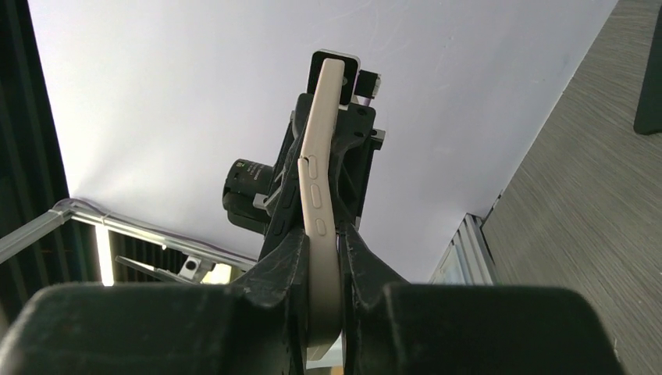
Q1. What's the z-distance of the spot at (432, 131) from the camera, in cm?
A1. It's about 63.2 cm away.

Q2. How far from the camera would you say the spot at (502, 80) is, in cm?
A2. Close to 57.0 cm.

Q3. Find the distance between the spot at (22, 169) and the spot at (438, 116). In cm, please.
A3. About 237.1 cm.

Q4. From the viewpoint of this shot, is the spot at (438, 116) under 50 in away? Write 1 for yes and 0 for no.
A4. 1

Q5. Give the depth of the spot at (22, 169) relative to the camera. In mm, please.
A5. The depth is 1921 mm.

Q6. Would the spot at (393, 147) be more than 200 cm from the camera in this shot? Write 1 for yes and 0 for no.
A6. 0

